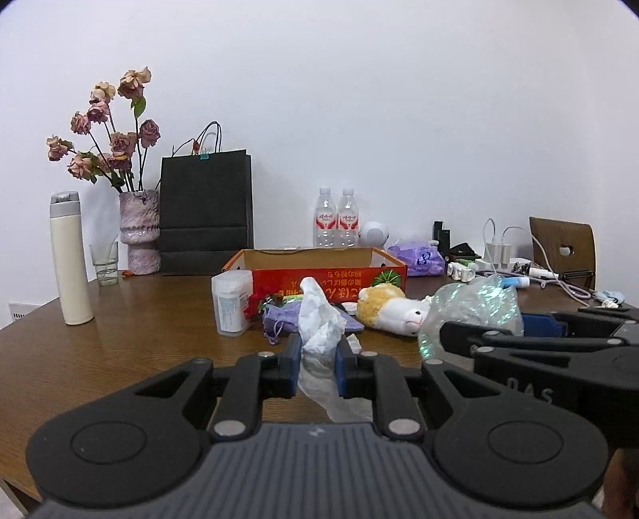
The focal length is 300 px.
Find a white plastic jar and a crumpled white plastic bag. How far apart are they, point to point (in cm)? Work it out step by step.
White plastic jar: at (232, 302), depth ≈ 38.7 cm
Crumpled white plastic bag: at (320, 323), depth ≈ 13.7 cm
Gap in the image plane ≈ 11.7 cm
Depth gap = 38.7 - 13.7 = 25.0 cm
Straight-line distance = sqrt(gap in the image plane^2 + depth gap^2) = sqrt(11.7^2 + 25.0^2) = 27.6 cm
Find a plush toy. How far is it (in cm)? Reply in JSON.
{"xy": [391, 311], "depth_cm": 39.1}
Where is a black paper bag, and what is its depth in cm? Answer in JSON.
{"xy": [206, 212], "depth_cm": 72.6}
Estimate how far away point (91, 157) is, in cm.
59.1
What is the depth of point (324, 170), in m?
0.842
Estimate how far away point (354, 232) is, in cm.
83.3
